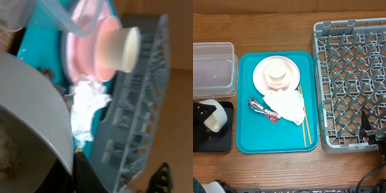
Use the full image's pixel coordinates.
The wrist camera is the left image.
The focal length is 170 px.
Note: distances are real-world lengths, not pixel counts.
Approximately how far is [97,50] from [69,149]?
0.817 ft

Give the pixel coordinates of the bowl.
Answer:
(24, 102)

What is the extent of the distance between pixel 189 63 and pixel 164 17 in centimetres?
62.1

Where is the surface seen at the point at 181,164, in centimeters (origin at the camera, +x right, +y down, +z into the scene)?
(48.2, 39.3, 106.8)

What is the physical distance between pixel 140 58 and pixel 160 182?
331mm

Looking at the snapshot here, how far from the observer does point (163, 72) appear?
84.6cm

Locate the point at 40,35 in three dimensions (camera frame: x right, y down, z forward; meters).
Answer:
(-0.077, -0.085, 0.233)

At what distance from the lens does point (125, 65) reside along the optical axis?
302 millimetres

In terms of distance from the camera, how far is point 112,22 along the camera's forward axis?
1.004 feet

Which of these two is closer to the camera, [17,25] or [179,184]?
[17,25]

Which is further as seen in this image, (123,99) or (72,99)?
(123,99)

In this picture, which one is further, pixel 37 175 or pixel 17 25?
pixel 17 25

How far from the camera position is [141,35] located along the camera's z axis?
478 millimetres

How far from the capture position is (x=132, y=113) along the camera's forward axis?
0.449m

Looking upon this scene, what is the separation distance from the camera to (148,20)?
0.478 metres

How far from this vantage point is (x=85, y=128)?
34.9cm

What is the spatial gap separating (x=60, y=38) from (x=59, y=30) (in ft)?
0.043

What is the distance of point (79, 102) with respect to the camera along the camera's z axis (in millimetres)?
306
